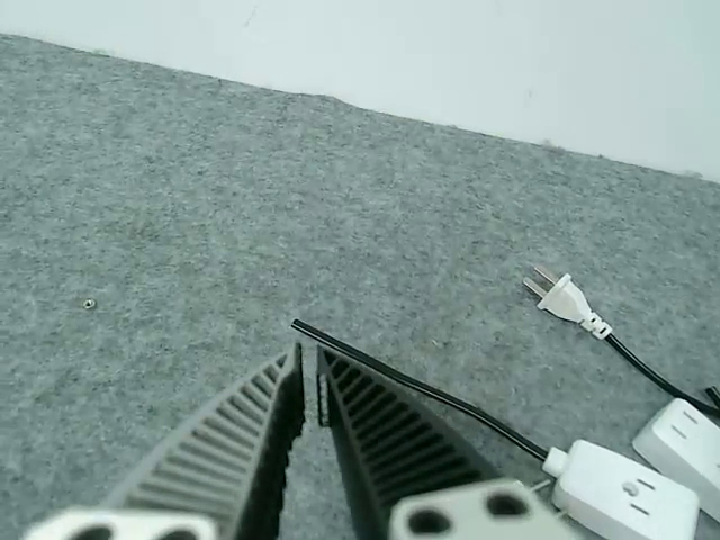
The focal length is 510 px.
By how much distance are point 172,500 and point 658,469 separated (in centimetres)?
23.5

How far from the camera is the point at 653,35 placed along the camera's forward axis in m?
0.37

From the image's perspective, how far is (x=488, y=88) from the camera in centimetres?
40.7

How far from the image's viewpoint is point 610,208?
0.37 m

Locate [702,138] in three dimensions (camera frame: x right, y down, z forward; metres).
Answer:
(0.277, -0.106, 0.409)

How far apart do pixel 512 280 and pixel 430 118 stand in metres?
0.18

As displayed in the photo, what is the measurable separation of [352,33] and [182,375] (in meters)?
0.29

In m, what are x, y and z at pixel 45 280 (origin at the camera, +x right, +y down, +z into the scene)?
(-0.161, 0.005, 0.262)

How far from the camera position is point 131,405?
0.733 feet

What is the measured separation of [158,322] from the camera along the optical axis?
254 millimetres

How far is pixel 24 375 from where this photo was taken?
0.23 m

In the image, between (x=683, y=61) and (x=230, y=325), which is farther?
(x=683, y=61)

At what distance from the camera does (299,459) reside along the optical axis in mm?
217

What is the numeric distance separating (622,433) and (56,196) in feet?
1.10

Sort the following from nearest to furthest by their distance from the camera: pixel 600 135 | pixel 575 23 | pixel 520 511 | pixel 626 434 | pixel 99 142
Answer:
pixel 520 511 < pixel 626 434 < pixel 99 142 < pixel 575 23 < pixel 600 135

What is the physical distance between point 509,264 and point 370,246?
3.44 inches

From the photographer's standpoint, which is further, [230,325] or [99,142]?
[99,142]

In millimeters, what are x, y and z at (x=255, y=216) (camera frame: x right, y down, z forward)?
(-63, -34, 315)

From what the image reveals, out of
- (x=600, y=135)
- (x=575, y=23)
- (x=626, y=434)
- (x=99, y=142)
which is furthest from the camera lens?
(x=600, y=135)

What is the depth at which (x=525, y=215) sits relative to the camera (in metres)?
0.35

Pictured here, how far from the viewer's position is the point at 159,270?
0.28m

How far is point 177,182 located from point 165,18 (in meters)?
0.17
